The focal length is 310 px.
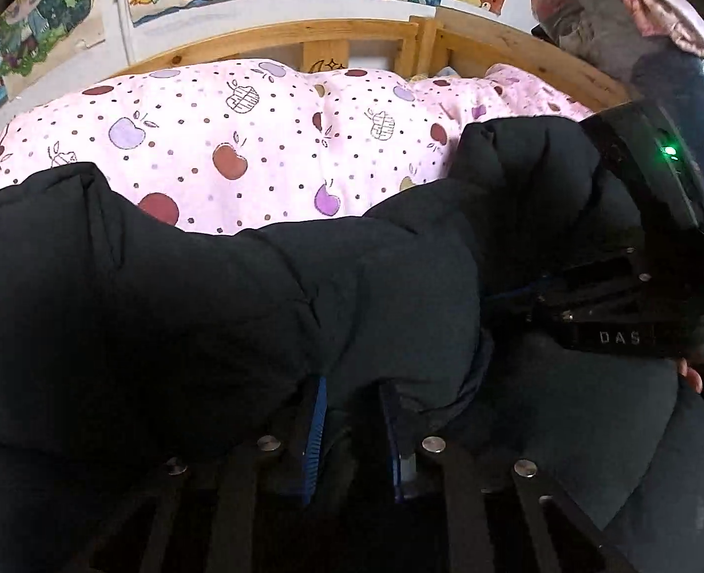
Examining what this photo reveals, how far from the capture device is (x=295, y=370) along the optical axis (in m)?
0.107

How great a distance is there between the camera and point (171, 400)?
3.57 inches

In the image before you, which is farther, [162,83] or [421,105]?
[421,105]

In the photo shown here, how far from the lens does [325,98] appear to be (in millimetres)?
173

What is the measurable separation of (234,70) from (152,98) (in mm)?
57

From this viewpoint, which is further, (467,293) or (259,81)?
(259,81)

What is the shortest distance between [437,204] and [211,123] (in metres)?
0.124

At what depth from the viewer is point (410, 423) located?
3.23 inches

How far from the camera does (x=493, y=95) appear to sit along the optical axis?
256 millimetres

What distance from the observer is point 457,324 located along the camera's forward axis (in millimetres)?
120

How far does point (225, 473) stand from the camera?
0.057 metres

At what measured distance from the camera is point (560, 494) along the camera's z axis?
45 millimetres

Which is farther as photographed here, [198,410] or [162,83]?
[162,83]

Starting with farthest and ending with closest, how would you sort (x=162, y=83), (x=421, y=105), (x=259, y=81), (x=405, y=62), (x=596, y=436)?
(x=405, y=62) > (x=421, y=105) > (x=259, y=81) > (x=162, y=83) > (x=596, y=436)

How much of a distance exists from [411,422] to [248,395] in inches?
2.25

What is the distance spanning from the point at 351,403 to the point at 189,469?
0.064 metres

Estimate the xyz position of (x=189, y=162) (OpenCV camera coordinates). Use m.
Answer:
(-0.075, -0.059, 0.121)

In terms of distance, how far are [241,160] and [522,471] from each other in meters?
0.167

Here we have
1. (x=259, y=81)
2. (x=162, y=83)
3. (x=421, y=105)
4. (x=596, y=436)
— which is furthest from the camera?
(x=421, y=105)

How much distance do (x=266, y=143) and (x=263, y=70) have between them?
0.067m

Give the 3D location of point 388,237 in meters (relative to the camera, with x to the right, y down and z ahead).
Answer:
(0.016, -0.021, 0.132)

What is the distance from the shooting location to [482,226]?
0.151 metres

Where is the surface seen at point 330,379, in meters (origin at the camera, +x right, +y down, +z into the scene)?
(-0.008, 0.035, 0.111)
